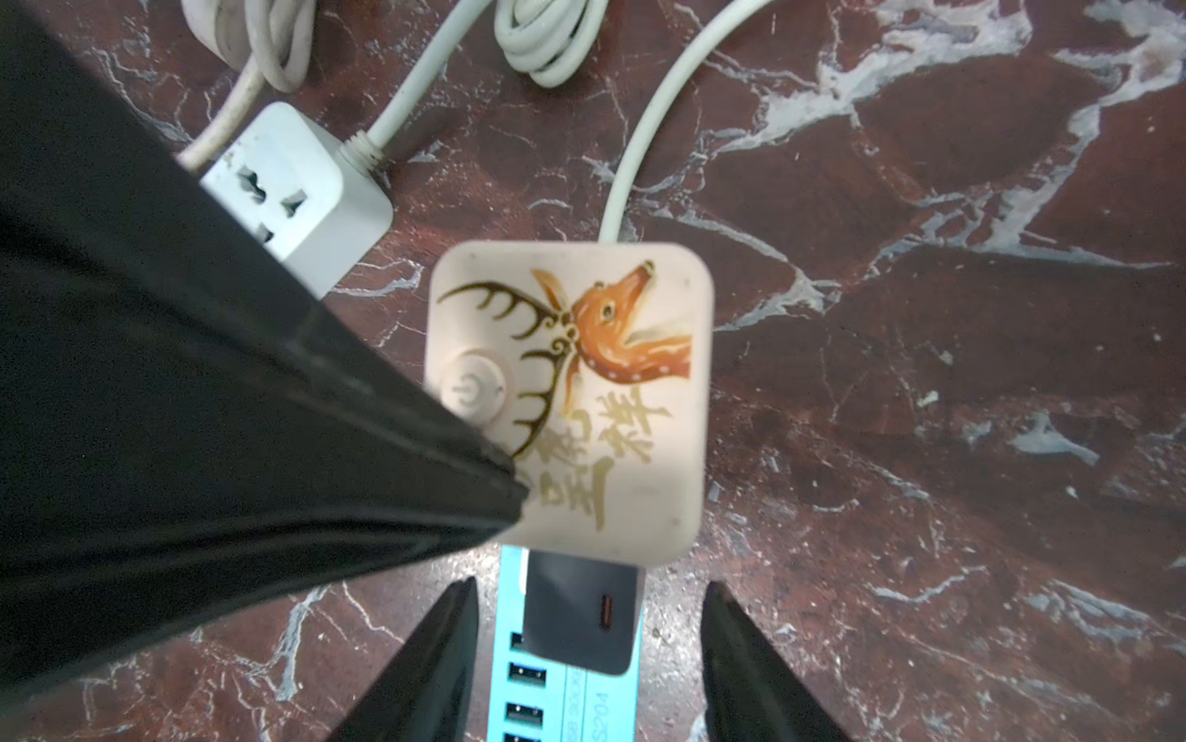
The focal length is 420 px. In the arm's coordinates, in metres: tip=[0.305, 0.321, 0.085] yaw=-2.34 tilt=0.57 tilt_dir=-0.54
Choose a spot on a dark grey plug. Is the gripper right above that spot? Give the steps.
Dark grey plug: at (580, 616)
Going straight down, the gripper lands at: (589, 591)
Error right in the picture ≈ -0.003 m
Error up in the picture ≈ -0.006 m
Picture right, in the arm's axes = (cos(yaw), sin(yaw)) = (cos(-2.34), sin(-2.34)) = (-0.696, -0.718)
Picture up, in the arm's axes = (-sin(yaw), cos(yaw)) = (0.718, -0.696)
Move = error right * picture right + error up * picture up = -0.003 * (-0.696, -0.718) + (-0.006) * (0.718, -0.696) = (-0.002, 0.006) m
Target = tip + move = (0.305, 0.321) + (-0.002, 0.006) = (0.303, 0.327) m
Length of the move = sqrt((-0.002)^2 + 0.006^2) = 0.006 m
Lined up (within 0.02 m)? 0.006 < 0.02, so yes
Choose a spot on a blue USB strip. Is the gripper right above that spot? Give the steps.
Blue USB strip: at (557, 701)
Going straight down, the gripper lands at: (589, 591)
Error right in the picture ≈ -0.016 m
Error up in the picture ≈ -0.049 m
Picture right, in the arm's axes = (cos(yaw), sin(yaw)) = (cos(-2.34), sin(-2.34)) = (-0.696, -0.718)
Picture up, in the arm's axes = (-sin(yaw), cos(yaw)) = (0.718, -0.696)
Move = error right * picture right + error up * picture up = -0.016 * (-0.696, -0.718) + (-0.049) * (0.718, -0.696) = (-0.024, 0.046) m
Target = tip + move = (0.305, 0.321) + (-0.024, 0.046) = (0.281, 0.367) m
Length of the move = sqrt((-0.024)^2 + 0.046^2) = 0.052 m
Lined up (within 0.02 m)? 0.052 >= 0.02, so no
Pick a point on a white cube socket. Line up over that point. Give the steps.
White cube socket: at (302, 191)
Going straight down, the gripper lands at: (589, 591)
Error right in the picture ≈ -0.116 m
Error up in the picture ≈ 0.117 m
Picture right, in the arm's axes = (cos(yaw), sin(yaw)) = (cos(-2.34), sin(-2.34)) = (-0.696, -0.718)
Picture up, in the arm's axes = (-sin(yaw), cos(yaw)) = (0.718, -0.696)
Move = error right * picture right + error up * picture up = -0.116 * (-0.696, -0.718) + 0.117 * (0.718, -0.696) = (0.165, 0.002) m
Target = tip + move = (0.305, 0.321) + (0.165, 0.002) = (0.470, 0.323) m
Length of the move = sqrt(0.165^2 + 0.002^2) = 0.165 m
Lined up already (within 0.02 m)? 0.165 >= 0.02, so no
